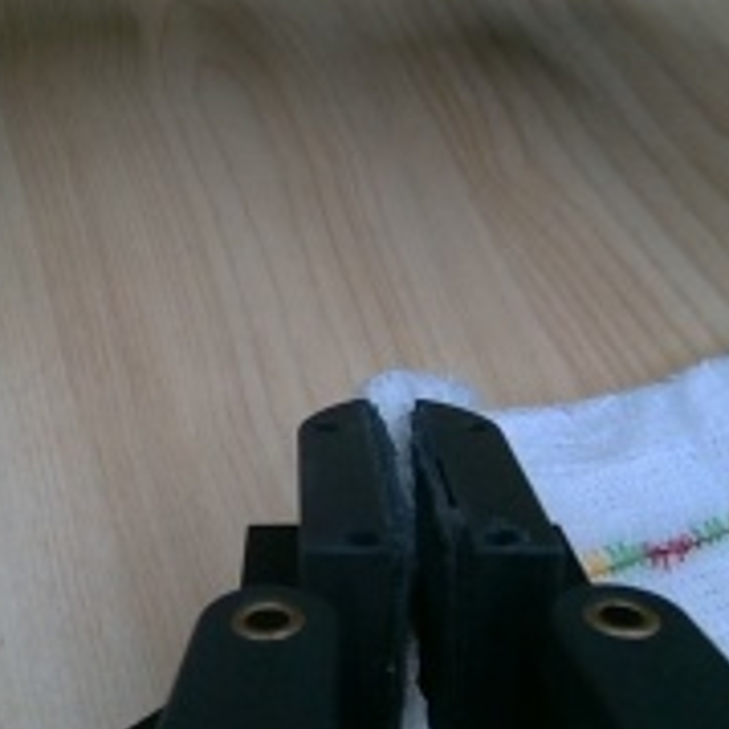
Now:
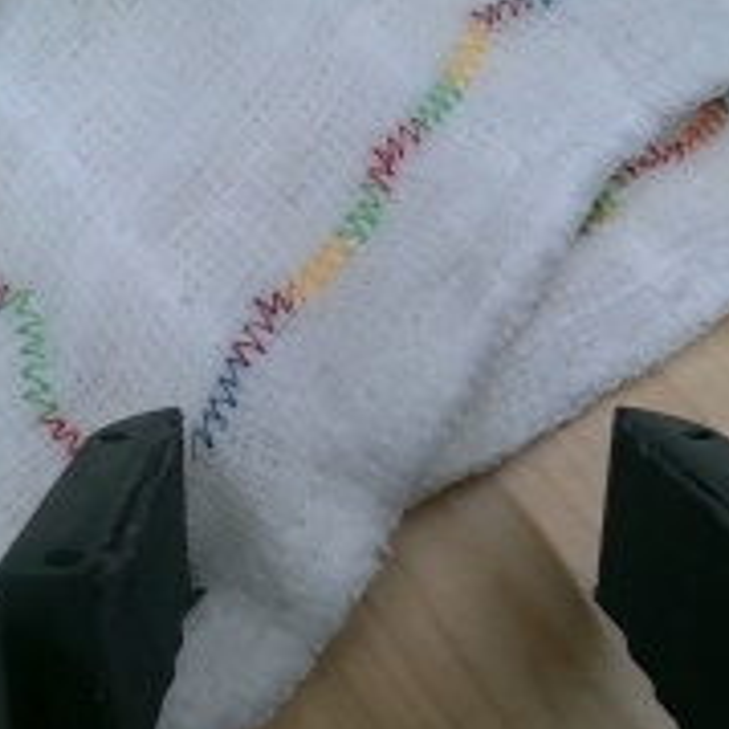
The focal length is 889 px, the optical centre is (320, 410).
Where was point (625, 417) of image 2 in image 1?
on the gripper
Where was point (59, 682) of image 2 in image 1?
on the gripper
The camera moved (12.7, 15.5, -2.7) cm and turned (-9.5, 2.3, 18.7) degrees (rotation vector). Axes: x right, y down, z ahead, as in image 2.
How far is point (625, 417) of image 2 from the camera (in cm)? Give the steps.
Match in image 1: it moves with the camera, so can't triangulate
Estimated depth ~ 8.9 cm
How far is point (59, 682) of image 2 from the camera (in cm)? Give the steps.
Match in image 1: it moves with the camera, so can't triangulate
Estimated depth ~ 6.5 cm
